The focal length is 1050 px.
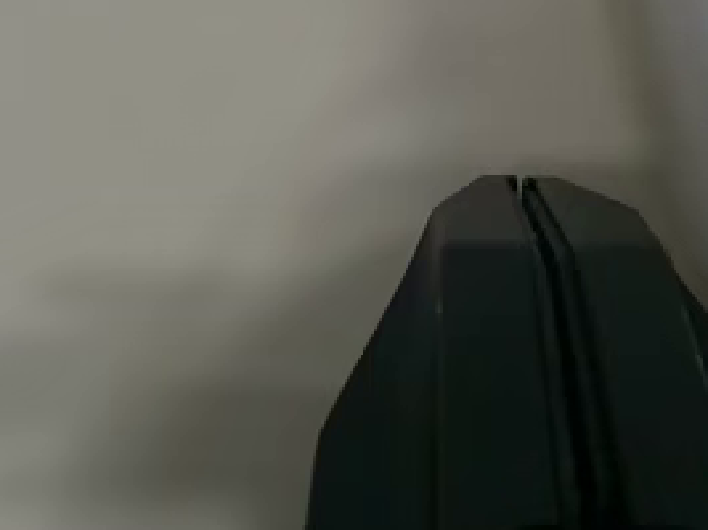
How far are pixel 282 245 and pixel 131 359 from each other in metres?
0.021

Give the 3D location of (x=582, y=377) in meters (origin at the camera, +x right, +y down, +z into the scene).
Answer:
(0.014, 0.007, 0.065)

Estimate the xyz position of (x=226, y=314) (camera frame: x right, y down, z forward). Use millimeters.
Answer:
(-14, 5, 118)

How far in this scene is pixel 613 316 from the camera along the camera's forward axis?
0.223ft

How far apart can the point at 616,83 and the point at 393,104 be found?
2.8 cm

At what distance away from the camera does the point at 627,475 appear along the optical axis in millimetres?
59

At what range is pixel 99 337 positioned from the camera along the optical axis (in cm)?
11.8

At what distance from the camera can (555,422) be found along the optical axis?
0.064 metres

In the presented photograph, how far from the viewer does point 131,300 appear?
12.1 centimetres

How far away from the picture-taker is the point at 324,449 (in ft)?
0.220

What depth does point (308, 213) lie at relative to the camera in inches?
4.90

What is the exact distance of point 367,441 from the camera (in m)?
0.066

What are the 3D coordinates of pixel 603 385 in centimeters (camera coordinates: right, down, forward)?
(1.5, 0.7, 6.4)

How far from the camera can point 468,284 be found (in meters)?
0.072
